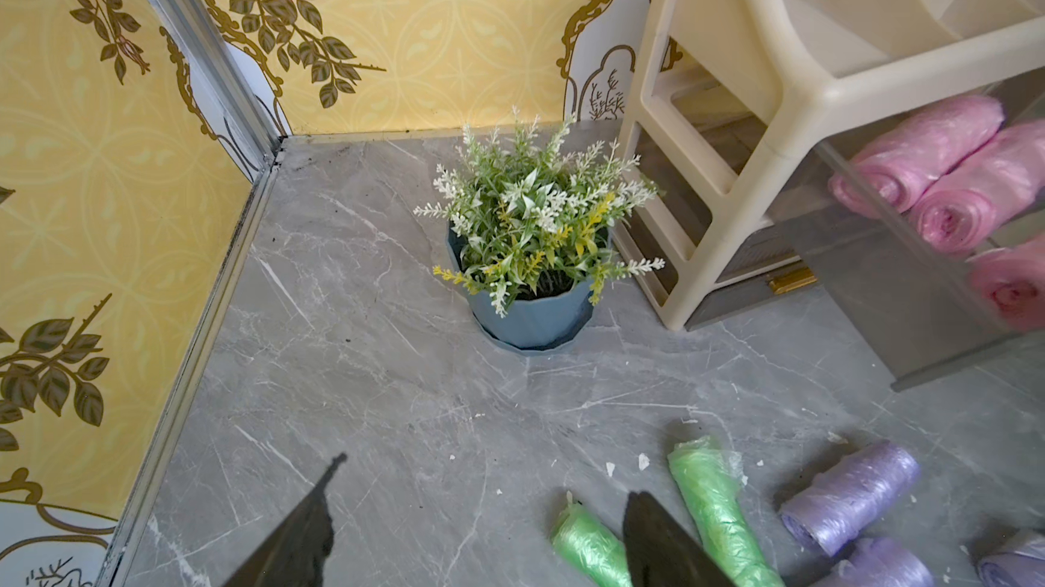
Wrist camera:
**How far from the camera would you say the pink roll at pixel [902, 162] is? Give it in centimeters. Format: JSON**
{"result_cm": 23.2}

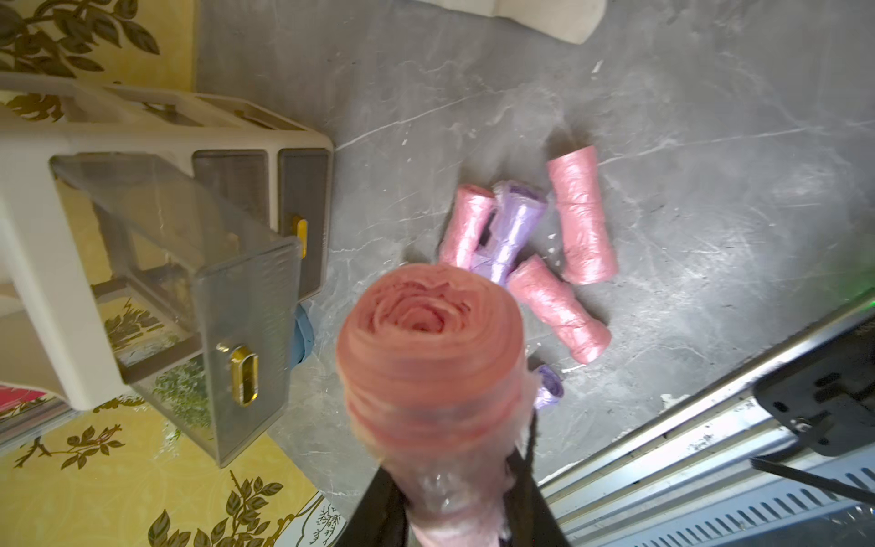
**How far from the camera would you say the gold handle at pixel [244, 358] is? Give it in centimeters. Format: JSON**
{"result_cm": 20.9}

